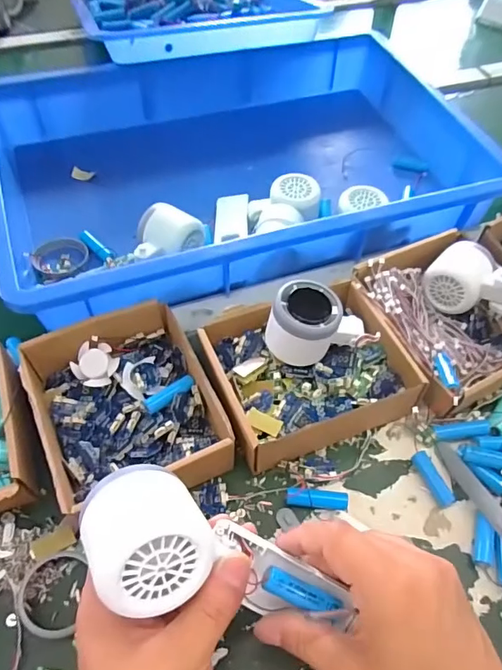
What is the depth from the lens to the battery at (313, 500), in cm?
39.4
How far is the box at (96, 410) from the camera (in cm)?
41.3
